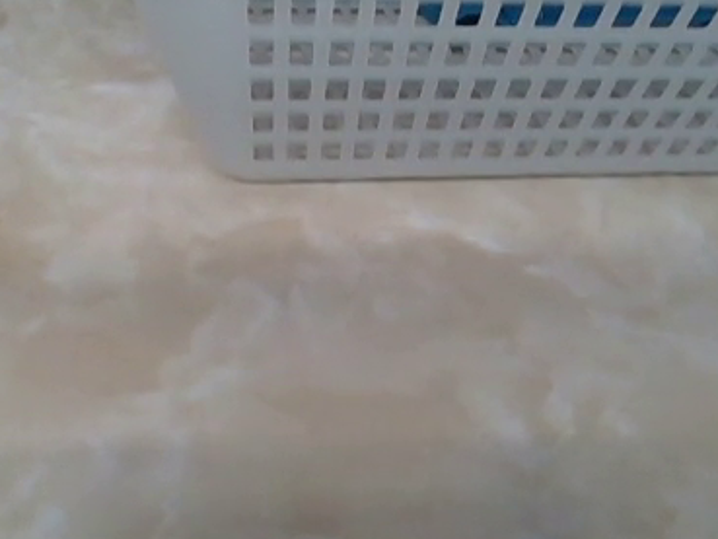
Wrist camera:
Q: distance between point 135,423 and point 460,106, in m? Tell me briefly. About 0.135 m apart.
Depth of point 135,423 from the viewer, in m? Tell me briefly. 0.193 m.
How far from point 298,499 is point 320,43, in m? Answer in a sentence. That's roughly 0.121 m.
Calculate the distance from point 255,335 to point 201,337. [m] Answer in a sentence. I'd say 0.015 m.
From this vantage point, how far off is point 522,528, in m? Tell me briefly. About 0.183 m from the camera.
